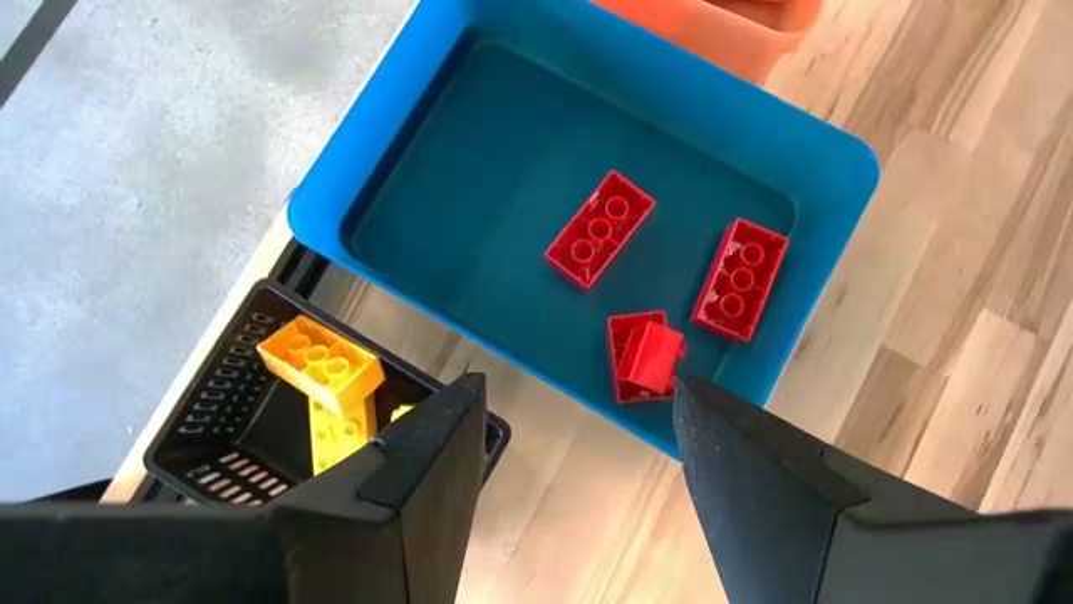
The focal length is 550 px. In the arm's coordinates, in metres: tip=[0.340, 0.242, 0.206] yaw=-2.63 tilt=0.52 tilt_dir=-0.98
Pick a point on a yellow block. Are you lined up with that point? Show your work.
Yellow block: pixel (337, 433)
Going straight down, the gripper lands at: (577, 402)
Gap right in the picture ≈ -0.132 m
Gap up in the picture ≈ -0.017 m
Picture right, in the arm's axes = (cos(yaw), sin(yaw)) = (cos(-2.63), sin(-2.63)) = (-0.872, -0.490)
Picture up, in the arm's axes = (-sin(yaw), cos(yaw)) = (0.490, -0.872)
Move = gap right × picture right + gap up × picture up = -0.132 × (-0.872, -0.490) + (-0.017) × (0.490, -0.872) = (0.107, 0.080) m
New position = tip + move = (0.340, 0.242) + (0.107, 0.080) = (0.447, 0.322) m
Distance to move = √(0.107² + 0.080²) = 0.134 m
Lined up (within 0.02 m)? 0.134 ≥ 0.02, so no
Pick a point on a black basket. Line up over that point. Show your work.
Black basket: pixel (228, 450)
Going straight down, the gripper lands at: (577, 402)
Gap right in the picture ≈ -0.201 m
Gap up in the picture ≈ -0.028 m
Picture right, in the arm's axes = (cos(yaw), sin(yaw)) = (cos(-2.63), sin(-2.63)) = (-0.872, -0.490)
Picture up, in the arm's axes = (-sin(yaw), cos(yaw)) = (0.490, -0.872)
Move = gap right × picture right + gap up × picture up = -0.201 × (-0.872, -0.490) + (-0.028) × (0.490, -0.872) = (0.162, 0.123) m
New position = tip + move = (0.340, 0.242) + (0.162, 0.123) = (0.502, 0.365) m
Distance to move = √(0.162² + 0.123²) = 0.203 m
Already lined up (within 0.02 m)? 0.203 ≥ 0.02, so no
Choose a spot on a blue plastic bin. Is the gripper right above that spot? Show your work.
Blue plastic bin: pixel (527, 94)
Going straight down, the gripper lands at: (577, 402)
Gap right in the picture ≈ -0.028 m
Gap up in the picture ≈ 0.195 m
Picture right, in the arm's axes = (cos(yaw), sin(yaw)) = (cos(-2.63), sin(-2.63)) = (-0.872, -0.490)
Picture up, in the arm's axes = (-sin(yaw), cos(yaw)) = (0.490, -0.872)
Move = gap right × picture right + gap up × picture up = -0.028 × (-0.872, -0.490) + 0.195 × (0.490, -0.872) = (0.120, -0.156) m
New position = tip + move = (0.340, 0.242) + (0.120, -0.156) = (0.460, 0.086) m
Distance to move = √(0.120² + (-0.156)²) = 0.197 m
Lined up (within 0.02 m)? 0.197 ≥ 0.02, so no
